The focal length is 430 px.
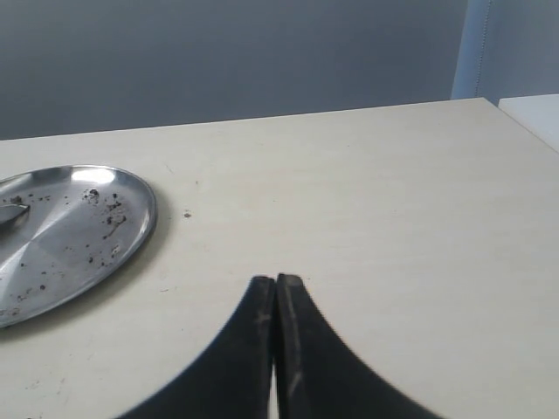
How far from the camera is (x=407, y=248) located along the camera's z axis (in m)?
0.414

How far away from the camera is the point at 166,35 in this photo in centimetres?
77.8

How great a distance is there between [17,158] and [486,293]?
23.97 inches

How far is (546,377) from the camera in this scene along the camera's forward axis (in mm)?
297

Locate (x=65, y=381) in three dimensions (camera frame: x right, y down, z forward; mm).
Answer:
(-155, 138, 315)

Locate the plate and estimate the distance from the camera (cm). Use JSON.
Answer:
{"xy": [88, 245], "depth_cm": 43.7}

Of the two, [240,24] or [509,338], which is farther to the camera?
[240,24]

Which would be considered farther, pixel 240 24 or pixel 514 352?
pixel 240 24

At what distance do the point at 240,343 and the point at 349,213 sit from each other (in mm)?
394

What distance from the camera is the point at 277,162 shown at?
0.567m

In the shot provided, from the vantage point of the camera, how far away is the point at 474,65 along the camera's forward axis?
809 mm

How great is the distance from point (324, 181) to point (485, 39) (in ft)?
1.594

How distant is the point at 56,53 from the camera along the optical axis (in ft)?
2.606

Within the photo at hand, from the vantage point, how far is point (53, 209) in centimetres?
49.3

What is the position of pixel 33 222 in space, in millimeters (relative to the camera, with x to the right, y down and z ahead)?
(-268, 34, 477)

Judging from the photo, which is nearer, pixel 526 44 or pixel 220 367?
pixel 220 367

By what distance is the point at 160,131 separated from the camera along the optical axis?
0.666m

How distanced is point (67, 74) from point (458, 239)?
0.742 metres
